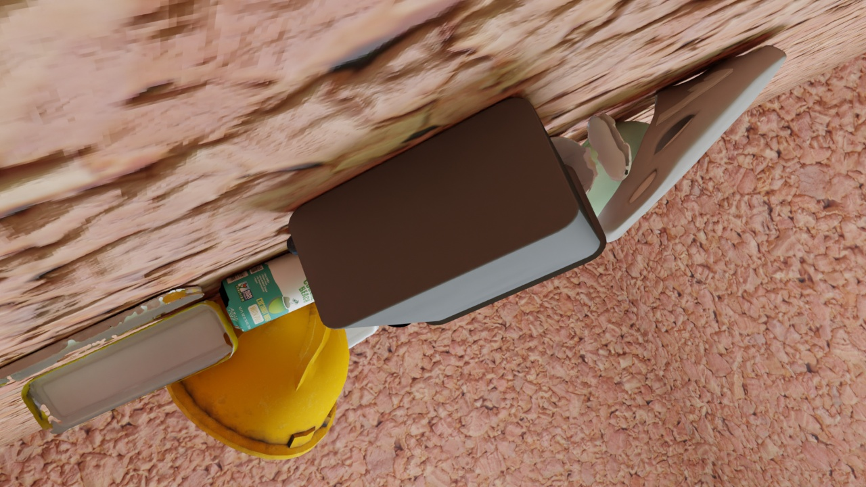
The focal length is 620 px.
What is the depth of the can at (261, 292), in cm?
61.2
